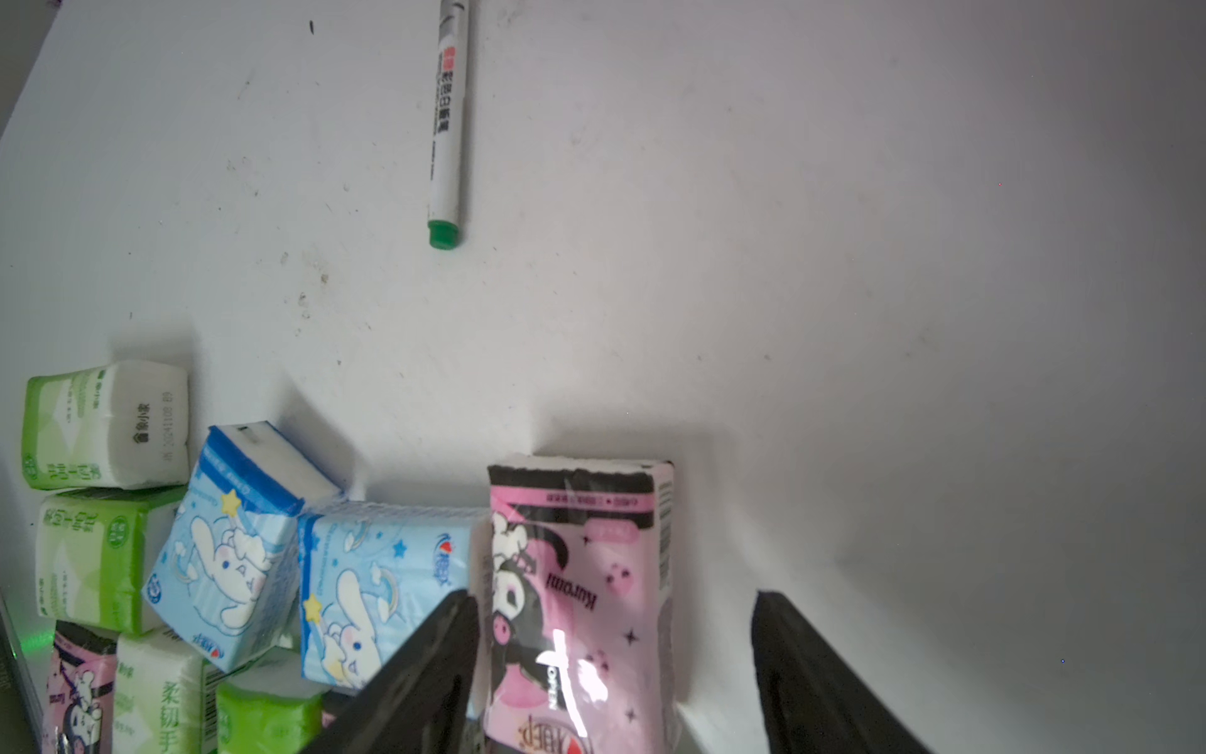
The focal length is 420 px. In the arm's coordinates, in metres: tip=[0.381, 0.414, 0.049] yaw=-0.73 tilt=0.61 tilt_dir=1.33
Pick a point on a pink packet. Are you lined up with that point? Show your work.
Pink packet: at (581, 588)
Where the gripper would land if it went straight down: (616, 599)
Gap right in the picture ≈ -0.009 m
Gap up in the picture ≈ 0.001 m
Picture right, in the arm's axes = (cos(yaw), sin(yaw)) = (cos(-0.73), sin(-0.73)) = (0.745, -0.667)
Picture up, in the arm's axes = (-sin(yaw), cos(yaw)) = (0.667, 0.745)
Move = gap right × picture right + gap up × picture up = -0.009 × (0.745, -0.667) + 0.001 × (0.667, 0.745) = (-0.006, 0.007) m
Target = tip + move = (0.381, 0.414) + (-0.006, 0.007) = (0.375, 0.421) m
Distance to move = √((-0.006)² + 0.007²) = 0.009 m
Lined up (within 0.02 m)? 0.009 < 0.02, so yes
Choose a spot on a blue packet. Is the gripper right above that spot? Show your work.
Blue packet: at (385, 588)
Where the gripper would land if it went straight down: (616, 599)
Gap right in the picture ≈ -0.078 m
Gap up in the picture ≈ -0.009 m (as if seen from straight overhead; perspective puts the point's pixel above the landing spot)
Picture right, in the arm's axes = (cos(yaw), sin(yaw)) = (cos(-0.73), sin(-0.73)) = (0.745, -0.667)
Picture up, in the arm's axes = (-sin(yaw), cos(yaw)) = (0.667, 0.745)
Move = gap right × picture right + gap up × picture up = -0.078 × (0.745, -0.667) + (-0.009) × (0.667, 0.745) = (-0.064, 0.045) m
Target = tip + move = (0.381, 0.414) + (-0.064, 0.045) = (0.317, 0.459) m
Distance to move = √((-0.064)² + 0.045²) = 0.078 m
Lined up (within 0.02 m)? 0.078 ≥ 0.02, so no
